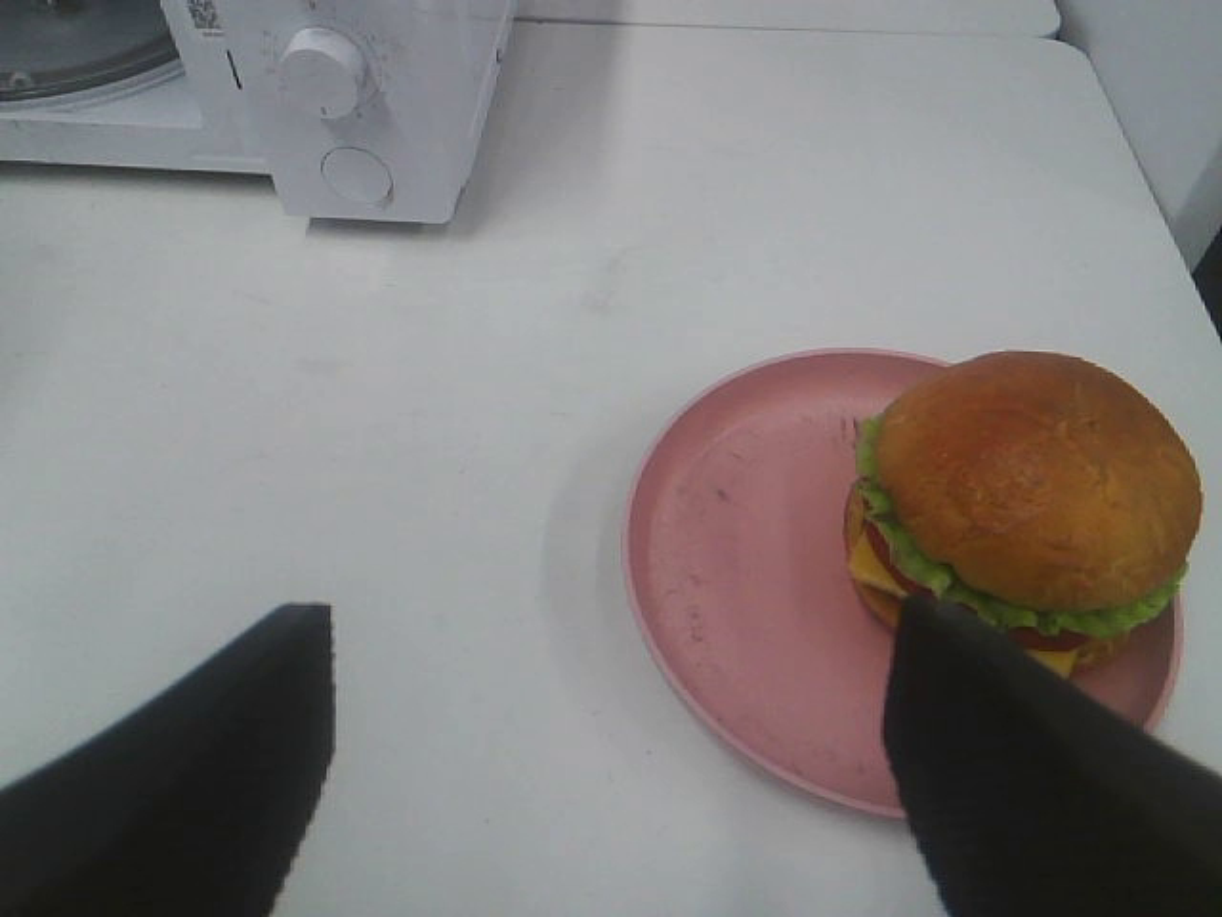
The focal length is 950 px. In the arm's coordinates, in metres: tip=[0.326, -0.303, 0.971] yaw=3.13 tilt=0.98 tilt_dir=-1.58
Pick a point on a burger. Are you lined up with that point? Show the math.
Burger: pixel (1030, 501)
Going straight down, the gripper lands: below the image
Offset right in the image ≈ 0.133 m
Offset up in the image ≈ 0.105 m
Image right, in the arm's axes = (cos(yaw), sin(yaw)) = (cos(3.13), sin(3.13)) = (-1.000, 0.012)
Image up, in the arm's axes = (-sin(yaw), cos(yaw)) = (-0.012, -1.000)
Move = offset right · image right + offset up · image up = 0.133 · (-1.000, 0.012) + 0.105 · (-0.012, -1.000) = (-0.134, -0.103) m
Target = tip + move = (0.326, -0.303) + (-0.134, -0.103) = (0.192, -0.406) m
Distance to move = √((-0.134)² + (-0.103)²) = 0.169 m
Lined up (within 0.02 m)? 0.169 ≥ 0.02, so no
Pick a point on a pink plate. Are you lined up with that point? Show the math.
Pink plate: pixel (755, 553)
Going straight down, the gripper lands: below the image
Offset right in the image ≈ 0.065 m
Offset up in the image ≈ 0.140 m
Image right, in the arm's axes = (cos(yaw), sin(yaw)) = (cos(3.13), sin(3.13)) = (-1.000, 0.012)
Image up, in the arm's axes = (-sin(yaw), cos(yaw)) = (-0.012, -1.000)
Move = offset right · image right + offset up · image up = 0.065 · (-1.000, 0.012) + 0.140 · (-0.012, -1.000) = (-0.067, -0.139) m
Target = tip + move = (0.326, -0.303) + (-0.067, -0.139) = (0.259, -0.442) m
Distance to move = √((-0.067)² + (-0.139)²) = 0.154 m
Lined up (within 0.02 m)? 0.154 ≥ 0.02, so no
